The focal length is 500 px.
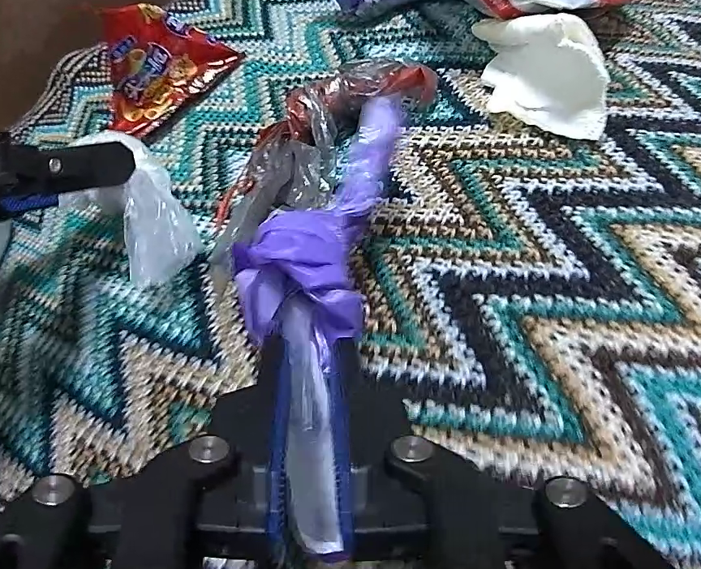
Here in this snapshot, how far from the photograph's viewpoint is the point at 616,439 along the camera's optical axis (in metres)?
0.115

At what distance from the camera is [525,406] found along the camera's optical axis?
0.420ft

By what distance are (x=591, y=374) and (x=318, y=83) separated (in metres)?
0.145

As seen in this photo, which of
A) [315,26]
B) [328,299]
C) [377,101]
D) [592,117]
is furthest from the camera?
[315,26]

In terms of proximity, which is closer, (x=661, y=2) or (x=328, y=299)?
(x=328, y=299)

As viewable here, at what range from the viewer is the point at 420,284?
15.7 cm

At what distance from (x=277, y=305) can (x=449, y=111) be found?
0.114 m

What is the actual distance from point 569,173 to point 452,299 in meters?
0.062

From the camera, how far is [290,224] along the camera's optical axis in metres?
0.130

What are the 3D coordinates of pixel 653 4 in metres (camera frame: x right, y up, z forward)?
(0.152, 0.129, 0.183)

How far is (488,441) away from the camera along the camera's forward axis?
0.127m

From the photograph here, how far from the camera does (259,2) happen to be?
293mm

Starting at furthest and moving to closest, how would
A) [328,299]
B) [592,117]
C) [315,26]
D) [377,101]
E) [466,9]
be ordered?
[315,26] → [466,9] → [377,101] → [592,117] → [328,299]

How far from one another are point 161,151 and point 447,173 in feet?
0.497

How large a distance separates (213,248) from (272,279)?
0.216 feet

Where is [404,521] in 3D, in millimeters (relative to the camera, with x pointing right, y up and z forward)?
(9, -37, 71)

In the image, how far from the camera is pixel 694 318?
0.121 m

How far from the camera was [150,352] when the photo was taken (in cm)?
17.5

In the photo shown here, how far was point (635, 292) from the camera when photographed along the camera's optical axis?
0.132 meters

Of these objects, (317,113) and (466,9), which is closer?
(317,113)

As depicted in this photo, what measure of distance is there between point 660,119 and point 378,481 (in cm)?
16.3

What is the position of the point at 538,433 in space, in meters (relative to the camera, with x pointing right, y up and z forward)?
(0.050, -0.040, 0.123)

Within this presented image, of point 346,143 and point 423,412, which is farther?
point 346,143
